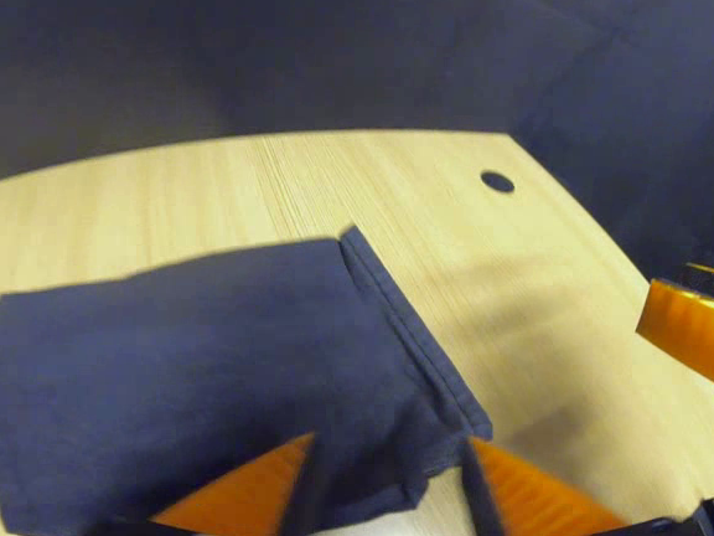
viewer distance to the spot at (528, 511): 8.0 centimeters.
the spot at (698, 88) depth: 39.6 centimeters.
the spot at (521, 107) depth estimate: 45.4 centimeters.
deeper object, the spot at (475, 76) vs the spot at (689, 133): The spot at (689, 133).
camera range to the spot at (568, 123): 47.7 centimeters.
